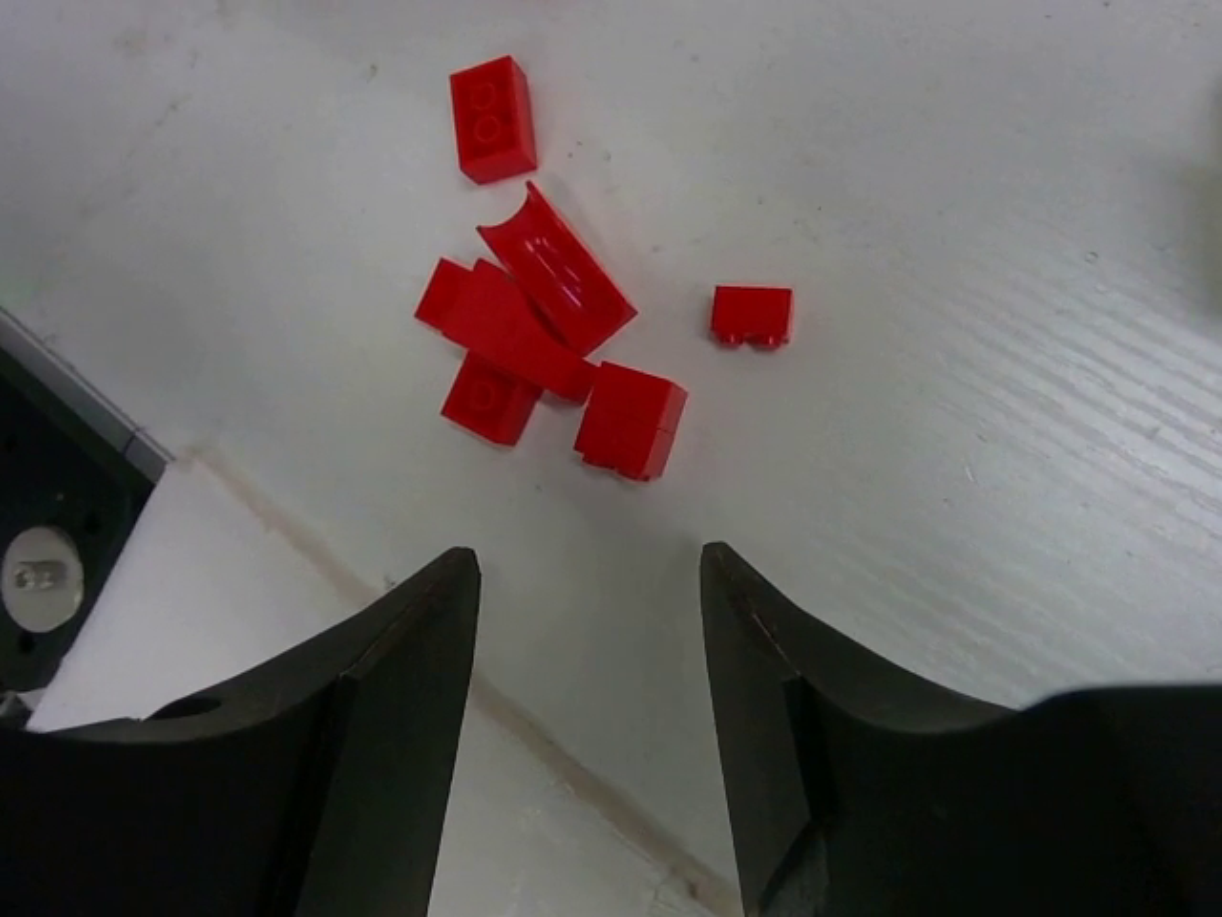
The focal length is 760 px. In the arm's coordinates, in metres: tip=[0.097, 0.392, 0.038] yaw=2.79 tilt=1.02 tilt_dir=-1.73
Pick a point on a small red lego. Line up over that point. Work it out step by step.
Small red lego: at (493, 128)
Spot straight below the gripper: (616, 560)
Gap right in the picture ≈ -0.022 m
Gap up in the picture ≈ 0.096 m
Picture right, in the arm's axes = (cos(yaw), sin(yaw)) = (cos(2.79), sin(2.79)) = (-0.939, 0.344)
Picture up, in the arm's axes = (-sin(yaw), cos(yaw)) = (-0.344, -0.939)
Move = gap right × picture right + gap up × picture up = -0.022 × (-0.939, 0.344) + 0.096 × (-0.344, -0.939) = (-0.012, -0.098) m
New position = tip + move = (0.097, 0.392) + (-0.012, -0.098) = (0.085, 0.294) m
Length of the move = √((-0.012)² + (-0.098)²) = 0.099 m
Lined up before moving (within 0.02 m)? 0.099 ≥ 0.02, so no
